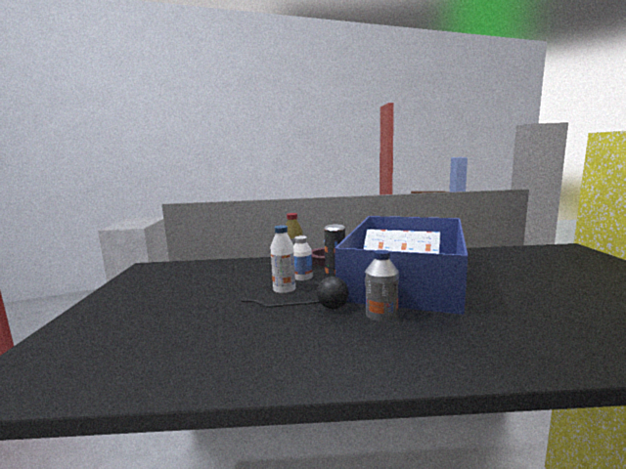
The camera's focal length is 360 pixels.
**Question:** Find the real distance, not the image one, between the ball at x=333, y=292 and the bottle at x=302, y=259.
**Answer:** 212 millimeters

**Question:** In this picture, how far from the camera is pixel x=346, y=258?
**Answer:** 768 millimeters

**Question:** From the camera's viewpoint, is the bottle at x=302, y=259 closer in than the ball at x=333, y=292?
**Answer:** Nope

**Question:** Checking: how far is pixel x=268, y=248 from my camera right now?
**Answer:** 1459 millimeters

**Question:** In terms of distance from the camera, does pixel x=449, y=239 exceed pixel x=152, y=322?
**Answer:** Yep

